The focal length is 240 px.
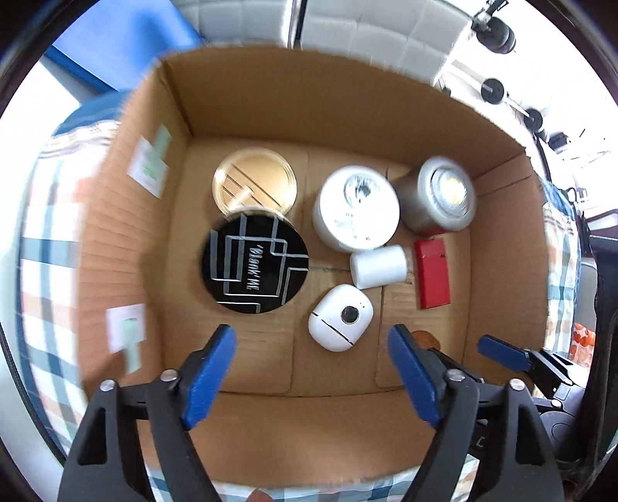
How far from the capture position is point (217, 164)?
19.2cm

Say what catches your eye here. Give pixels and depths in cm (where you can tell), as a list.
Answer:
- blue sheet (128, 43)
- open cardboard box (340, 112): 16.1 cm
- checked cloth (50, 255)
- red flat case (433, 272): 21.2 cm
- small white cylinder (379, 267): 18.6 cm
- black round tin (255, 263): 15.1 cm

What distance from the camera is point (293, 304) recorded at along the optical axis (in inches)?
7.73

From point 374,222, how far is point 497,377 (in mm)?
206

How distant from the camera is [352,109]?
15.6cm

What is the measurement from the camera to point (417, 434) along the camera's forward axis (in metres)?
0.123

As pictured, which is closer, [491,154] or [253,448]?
[253,448]

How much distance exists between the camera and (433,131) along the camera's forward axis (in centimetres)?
16.5

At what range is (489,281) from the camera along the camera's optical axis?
199 mm

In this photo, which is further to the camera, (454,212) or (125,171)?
(454,212)

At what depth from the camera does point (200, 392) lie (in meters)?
0.069

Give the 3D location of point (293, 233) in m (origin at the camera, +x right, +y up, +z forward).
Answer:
(-0.011, 0.018, 0.151)

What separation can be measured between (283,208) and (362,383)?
17.3 centimetres

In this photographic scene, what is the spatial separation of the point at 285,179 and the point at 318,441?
19.0 centimetres

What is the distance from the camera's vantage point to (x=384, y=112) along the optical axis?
0.155 metres

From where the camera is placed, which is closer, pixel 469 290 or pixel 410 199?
pixel 410 199

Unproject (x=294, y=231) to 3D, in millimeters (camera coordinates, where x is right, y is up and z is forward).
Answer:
(-10, 19, 150)

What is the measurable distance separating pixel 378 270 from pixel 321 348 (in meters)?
0.083
